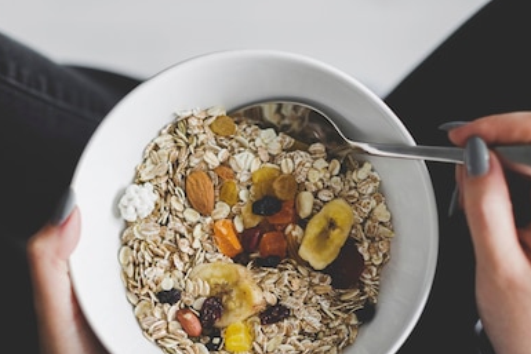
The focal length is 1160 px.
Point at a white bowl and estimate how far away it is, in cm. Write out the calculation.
Position in the image: (233, 94)
Endpoints: (90, 141), (421, 311)
Span in the image = √((421 − 90)² + (311 − 141)²) = 372 px
Real span ≈ 17.1 cm
Distance from the camera = focal length × real span / span in the image = 1160 × 17.1 / 372 = 53.3 cm
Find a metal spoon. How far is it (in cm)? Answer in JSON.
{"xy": [511, 156], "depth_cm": 48.5}
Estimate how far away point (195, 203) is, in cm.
55.0
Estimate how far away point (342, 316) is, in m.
0.55
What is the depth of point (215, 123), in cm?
55.0
